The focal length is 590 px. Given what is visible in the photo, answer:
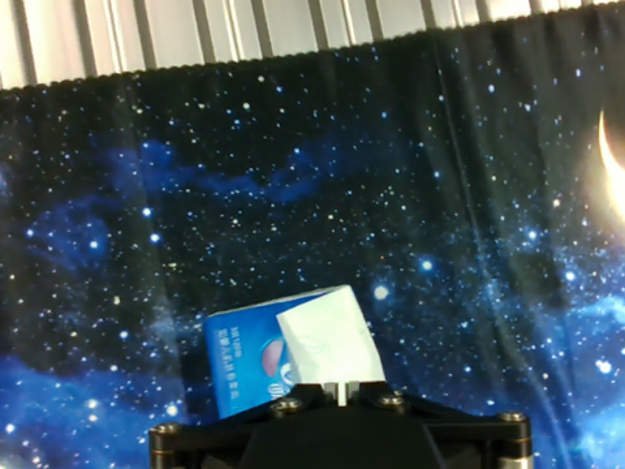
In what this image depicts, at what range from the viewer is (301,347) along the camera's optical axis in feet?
1.11

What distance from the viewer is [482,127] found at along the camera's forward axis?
41.7 centimetres

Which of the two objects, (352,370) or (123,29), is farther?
(123,29)

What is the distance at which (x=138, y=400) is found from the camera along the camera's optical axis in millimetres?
393

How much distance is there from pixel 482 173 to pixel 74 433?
32.5 cm

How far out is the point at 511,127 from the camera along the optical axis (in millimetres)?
418

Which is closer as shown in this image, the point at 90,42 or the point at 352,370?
the point at 352,370

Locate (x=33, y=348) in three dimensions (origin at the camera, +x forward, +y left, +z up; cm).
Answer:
(39.3, 18.1, -7.4)

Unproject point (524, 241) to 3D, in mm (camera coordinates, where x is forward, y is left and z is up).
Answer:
(412, -151, -5)

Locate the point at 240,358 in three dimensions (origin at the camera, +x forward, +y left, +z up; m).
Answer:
(0.352, 0.043, -0.074)

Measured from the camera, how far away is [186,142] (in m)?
0.41

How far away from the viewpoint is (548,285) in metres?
0.41

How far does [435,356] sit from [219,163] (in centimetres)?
20.0

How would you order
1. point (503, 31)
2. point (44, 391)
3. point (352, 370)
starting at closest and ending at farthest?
point (352, 370) < point (44, 391) < point (503, 31)

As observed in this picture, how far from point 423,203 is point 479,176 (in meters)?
0.04

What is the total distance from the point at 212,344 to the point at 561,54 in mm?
320

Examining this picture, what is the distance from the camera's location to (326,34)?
1.373 feet

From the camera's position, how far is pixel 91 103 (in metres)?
0.41

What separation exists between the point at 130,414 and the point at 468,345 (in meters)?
0.23

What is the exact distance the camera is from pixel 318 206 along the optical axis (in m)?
0.41

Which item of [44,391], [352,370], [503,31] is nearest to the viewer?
[352,370]

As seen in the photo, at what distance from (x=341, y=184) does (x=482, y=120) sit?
112 mm
